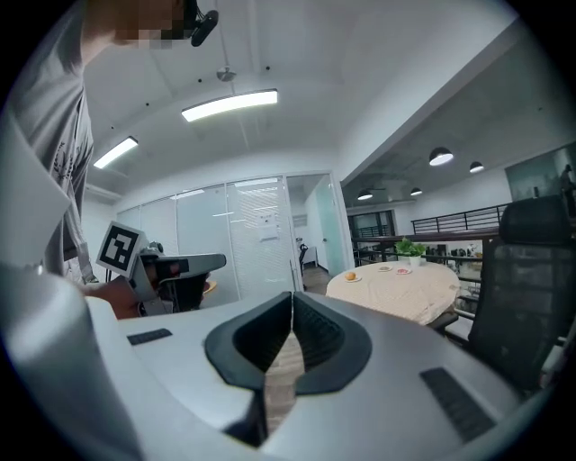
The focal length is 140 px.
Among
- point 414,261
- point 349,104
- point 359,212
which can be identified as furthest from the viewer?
point 359,212

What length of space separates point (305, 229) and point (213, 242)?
12.044ft

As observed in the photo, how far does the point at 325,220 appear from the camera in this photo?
3.12 meters

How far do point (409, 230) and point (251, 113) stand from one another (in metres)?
8.61

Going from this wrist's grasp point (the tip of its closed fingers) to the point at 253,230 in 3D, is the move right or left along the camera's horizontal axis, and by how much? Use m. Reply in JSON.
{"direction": "left", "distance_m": 0.679}

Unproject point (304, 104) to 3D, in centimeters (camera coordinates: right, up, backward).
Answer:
(22.0, 229.8, -204.4)

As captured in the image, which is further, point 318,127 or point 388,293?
point 318,127

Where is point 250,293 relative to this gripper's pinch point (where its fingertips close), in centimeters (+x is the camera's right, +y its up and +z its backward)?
(-73.4, -111.1, -207.6)

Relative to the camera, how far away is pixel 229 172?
2.34m

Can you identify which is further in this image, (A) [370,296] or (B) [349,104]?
(B) [349,104]

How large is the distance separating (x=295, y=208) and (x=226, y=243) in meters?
3.48

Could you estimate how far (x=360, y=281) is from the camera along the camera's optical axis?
1.01m

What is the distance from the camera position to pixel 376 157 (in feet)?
5.42

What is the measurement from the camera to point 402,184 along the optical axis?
440.0 centimetres

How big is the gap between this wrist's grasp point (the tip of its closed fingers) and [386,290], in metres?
0.97

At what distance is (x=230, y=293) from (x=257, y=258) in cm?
80.7

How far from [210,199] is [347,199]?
4823 mm

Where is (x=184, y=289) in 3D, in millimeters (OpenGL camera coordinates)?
(-173, -100, -172)

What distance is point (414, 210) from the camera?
617.5cm

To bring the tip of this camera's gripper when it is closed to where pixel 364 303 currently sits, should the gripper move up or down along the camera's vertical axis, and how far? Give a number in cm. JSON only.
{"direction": "down", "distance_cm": 38.7}

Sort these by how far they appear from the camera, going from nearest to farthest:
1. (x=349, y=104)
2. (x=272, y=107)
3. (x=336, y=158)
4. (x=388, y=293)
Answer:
(x=388, y=293)
(x=349, y=104)
(x=272, y=107)
(x=336, y=158)

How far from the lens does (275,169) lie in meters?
2.43

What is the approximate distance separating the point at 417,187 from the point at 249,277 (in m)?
7.82

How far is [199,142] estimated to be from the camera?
232.8cm

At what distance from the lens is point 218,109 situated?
1.24m

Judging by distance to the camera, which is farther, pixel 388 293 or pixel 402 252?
pixel 402 252

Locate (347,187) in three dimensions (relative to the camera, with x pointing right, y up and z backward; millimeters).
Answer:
(2208, 1571, -5133)
